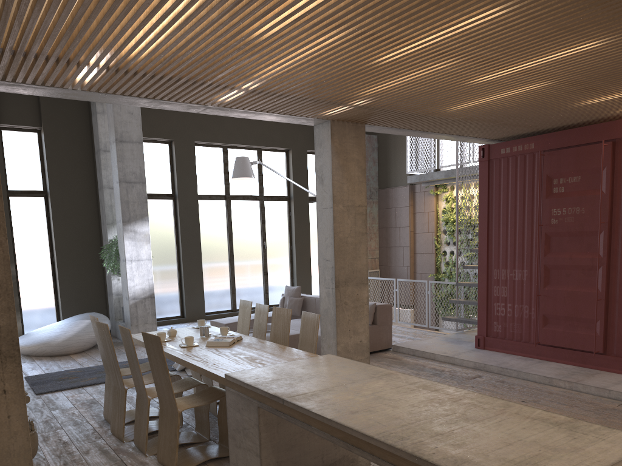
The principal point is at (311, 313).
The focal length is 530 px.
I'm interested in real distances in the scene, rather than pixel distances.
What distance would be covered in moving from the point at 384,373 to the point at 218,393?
1649 mm

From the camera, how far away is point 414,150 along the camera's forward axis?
12345mm

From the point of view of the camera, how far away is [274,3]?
306cm

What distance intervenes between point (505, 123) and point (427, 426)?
17.1 ft

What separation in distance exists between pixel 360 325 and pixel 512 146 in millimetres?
3465

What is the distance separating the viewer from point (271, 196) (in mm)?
14044

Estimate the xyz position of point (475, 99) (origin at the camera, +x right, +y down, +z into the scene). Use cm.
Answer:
(168, -218, 544)

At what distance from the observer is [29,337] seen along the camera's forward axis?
380 inches

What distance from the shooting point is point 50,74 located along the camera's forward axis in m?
4.22

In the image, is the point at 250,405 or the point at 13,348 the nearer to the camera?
the point at 13,348

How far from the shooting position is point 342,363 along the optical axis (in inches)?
168

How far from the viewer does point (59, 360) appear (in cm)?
907

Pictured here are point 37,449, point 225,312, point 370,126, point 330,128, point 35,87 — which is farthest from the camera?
point 225,312

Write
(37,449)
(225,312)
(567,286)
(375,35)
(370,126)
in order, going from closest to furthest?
(375,35), (37,449), (370,126), (567,286), (225,312)

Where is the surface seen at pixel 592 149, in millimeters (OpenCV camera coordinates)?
(3495, -2033, 6612)

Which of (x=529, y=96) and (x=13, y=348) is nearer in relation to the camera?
(x=13, y=348)

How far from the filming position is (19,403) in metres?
2.60

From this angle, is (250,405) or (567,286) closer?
(250,405)

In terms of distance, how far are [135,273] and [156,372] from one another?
6.04 meters

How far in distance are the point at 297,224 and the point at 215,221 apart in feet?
7.60

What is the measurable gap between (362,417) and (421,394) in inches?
22.9

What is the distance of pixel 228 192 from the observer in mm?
13340

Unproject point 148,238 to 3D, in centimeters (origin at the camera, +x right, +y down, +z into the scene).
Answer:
(-309, -142, 1014)
